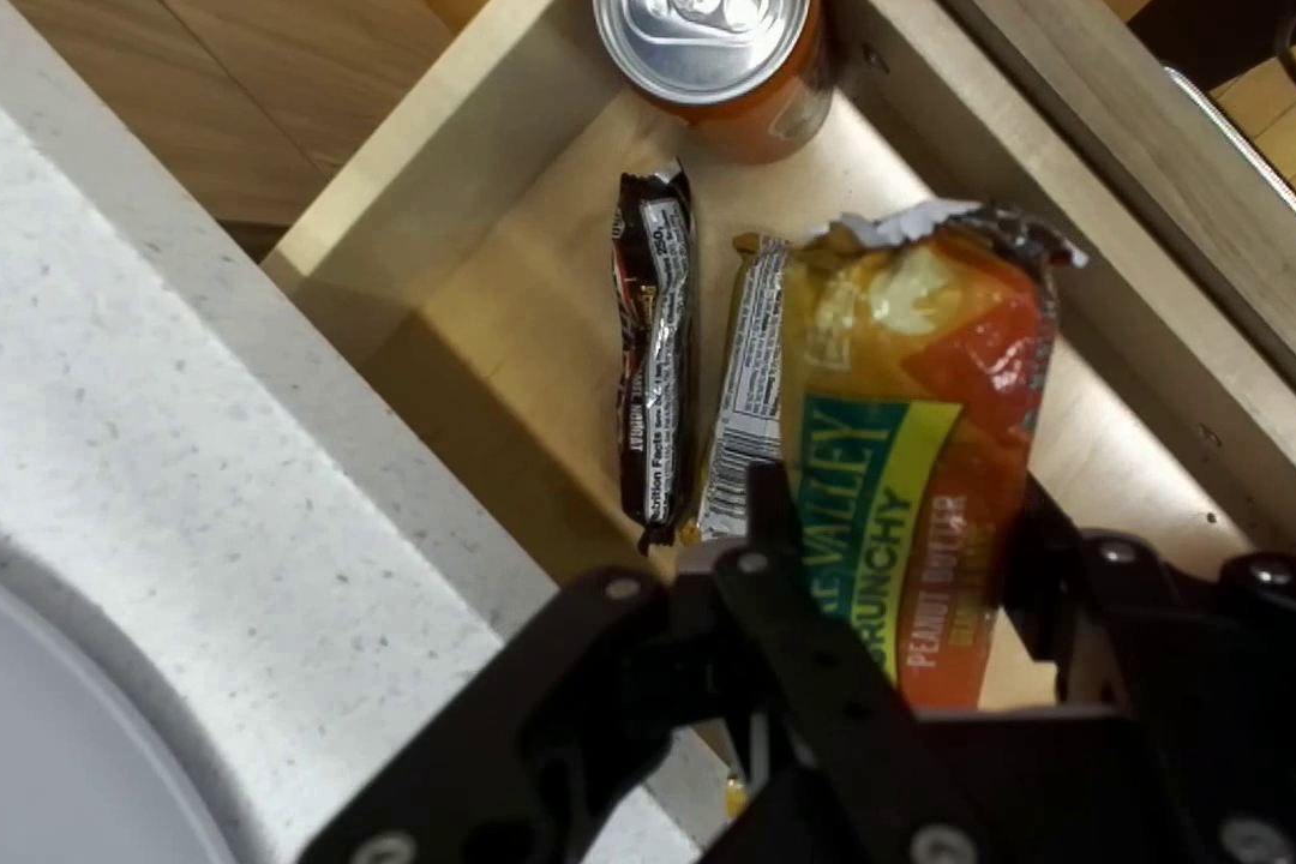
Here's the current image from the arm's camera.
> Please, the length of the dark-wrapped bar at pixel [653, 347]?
I'd guess 5.2 in.
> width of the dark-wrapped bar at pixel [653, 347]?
roughly 1.0 in
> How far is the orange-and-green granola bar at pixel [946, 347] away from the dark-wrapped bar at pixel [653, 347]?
I'd say 7.3 in.
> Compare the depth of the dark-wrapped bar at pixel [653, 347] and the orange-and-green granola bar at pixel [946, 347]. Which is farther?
The dark-wrapped bar.
